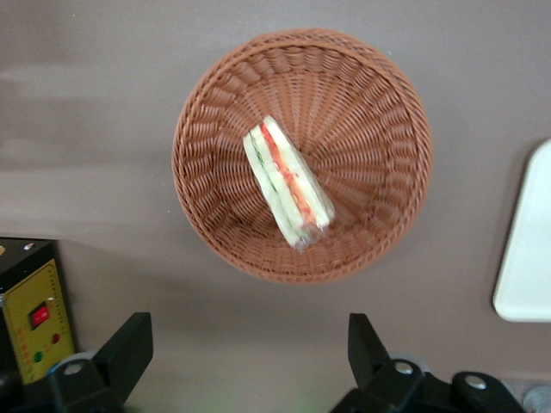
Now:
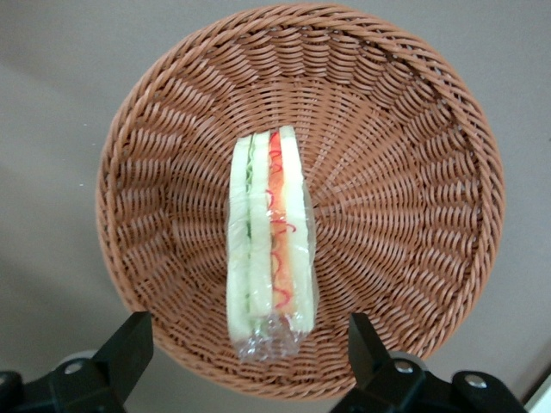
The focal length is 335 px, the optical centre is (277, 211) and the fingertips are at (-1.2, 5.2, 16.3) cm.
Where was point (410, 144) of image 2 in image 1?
[368, 104]
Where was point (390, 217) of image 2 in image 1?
[364, 155]
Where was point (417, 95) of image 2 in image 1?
[366, 75]
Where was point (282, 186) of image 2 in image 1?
[280, 154]
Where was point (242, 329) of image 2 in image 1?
[293, 237]
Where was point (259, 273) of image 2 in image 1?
[289, 207]
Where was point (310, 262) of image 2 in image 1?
[313, 188]
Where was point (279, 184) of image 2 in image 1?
[278, 154]
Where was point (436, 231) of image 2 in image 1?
[395, 158]
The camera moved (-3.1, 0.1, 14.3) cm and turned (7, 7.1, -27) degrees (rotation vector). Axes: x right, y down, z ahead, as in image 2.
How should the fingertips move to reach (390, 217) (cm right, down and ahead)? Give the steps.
Match in image 1: (364, 155)
Lens distortion: small
Without the rotation = (364, 155) rotated by (-7, -7.1, 27) degrees = (328, 230)
Parallax in x = 328 - 390 = -62 px
Pixels from centre = 328 - 277 = 51 px
Depth = (focal length * move right - pixels from centre * move ahead) / parallax = (335 * (-3.1) - 51 * 14.3) / (-62) = (-1038.5 - 729.3) / (-62) = -1767.8 / (-62) = 28.5 cm
Right of the camera = (x - centre x) * depth / focal length = (390 - 277) * 28.5 / 335 = 9.6 cm
Down from the camera = (y - centre y) * depth / focal length = (217 - 211) * 28.5 / 335 = 0.5 cm
Offset = (right, down, depth) - fingertips = (9.6, 0.5, 28.5) - (-1.2, 5.2, 16.3) = (10.8, -4.7, 12.2) cm
Between the fingers? no
